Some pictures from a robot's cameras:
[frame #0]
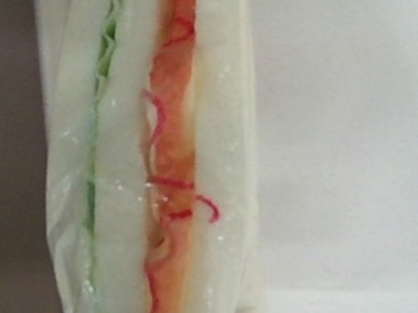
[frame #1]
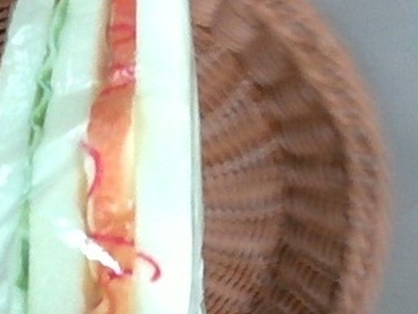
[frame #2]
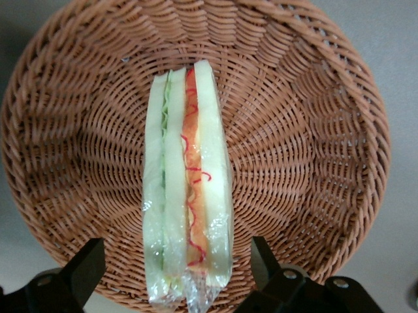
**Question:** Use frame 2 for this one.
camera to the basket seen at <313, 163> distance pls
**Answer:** Somewhere near 228 millimetres.

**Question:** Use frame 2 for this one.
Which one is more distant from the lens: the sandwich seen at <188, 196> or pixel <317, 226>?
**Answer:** Pixel <317, 226> is farther.

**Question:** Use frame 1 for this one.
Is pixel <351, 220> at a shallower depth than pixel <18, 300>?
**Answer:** no

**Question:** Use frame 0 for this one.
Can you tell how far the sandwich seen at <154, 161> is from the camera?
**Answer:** I'd say 131 millimetres.

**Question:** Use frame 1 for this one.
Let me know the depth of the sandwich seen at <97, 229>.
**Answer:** About 129 millimetres.

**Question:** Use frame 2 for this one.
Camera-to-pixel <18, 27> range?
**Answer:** 208 millimetres, roughly.

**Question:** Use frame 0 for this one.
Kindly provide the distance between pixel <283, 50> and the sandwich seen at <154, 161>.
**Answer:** Just about 116 millimetres.

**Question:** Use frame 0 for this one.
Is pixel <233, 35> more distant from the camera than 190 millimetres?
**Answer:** no

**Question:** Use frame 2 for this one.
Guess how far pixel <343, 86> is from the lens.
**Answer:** Close to 164 millimetres.

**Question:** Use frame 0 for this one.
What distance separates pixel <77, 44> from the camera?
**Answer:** I'd say 154 millimetres.

